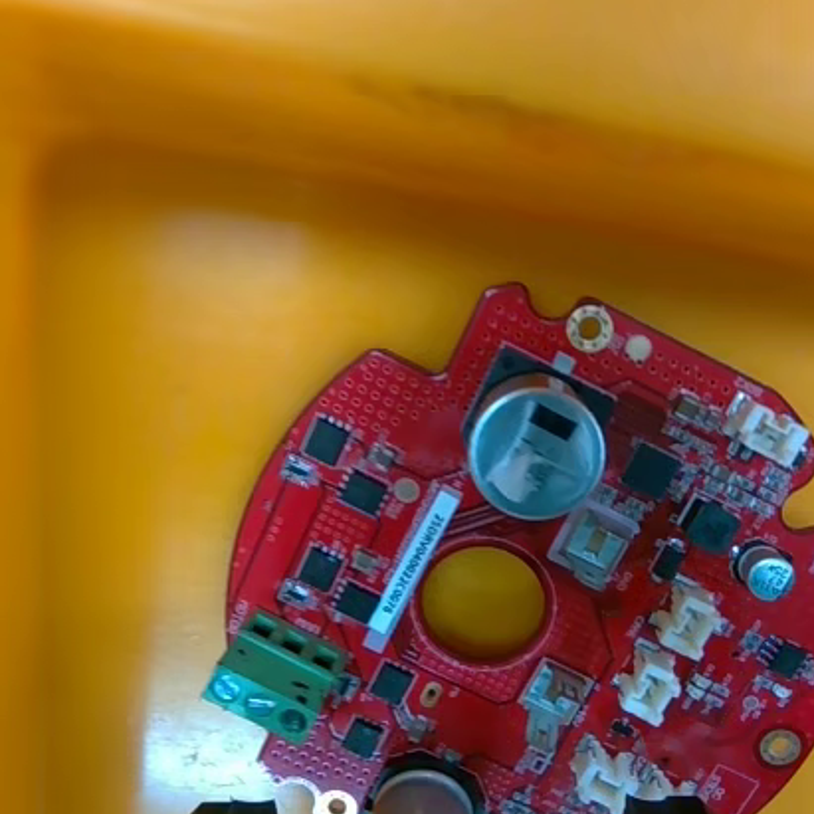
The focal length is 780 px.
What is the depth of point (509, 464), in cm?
9.2
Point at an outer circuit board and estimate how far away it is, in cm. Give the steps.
Pixel: (535, 612)
Edges: (459, 767), (673, 340)
Apparent span = sqrt((673 - 459)^2 + (767 - 340)^2) = 478 px
Physical span ≈ 7.2 cm
Distance from the camera = focal length * physical span / apparent span = 780 * 7.2 / 478 = 11.7 cm
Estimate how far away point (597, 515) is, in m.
0.110
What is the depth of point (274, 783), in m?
0.127
